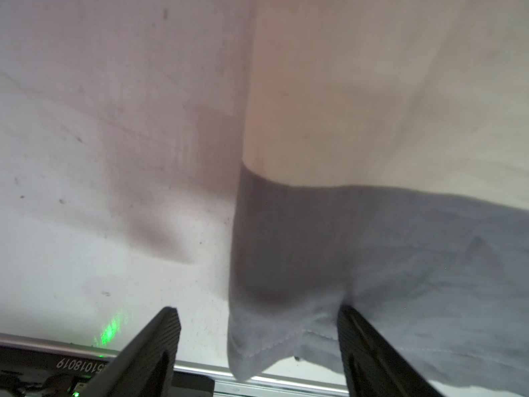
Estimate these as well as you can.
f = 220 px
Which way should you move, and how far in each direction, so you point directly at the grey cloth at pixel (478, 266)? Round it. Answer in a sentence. 8 cm right and 3 cm up should do it.
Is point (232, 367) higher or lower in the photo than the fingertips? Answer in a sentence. Point (232, 367) is lower in the photo.
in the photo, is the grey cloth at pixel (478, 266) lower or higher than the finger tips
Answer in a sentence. In the photo, the grey cloth at pixel (478, 266) appears higher than the finger tips.
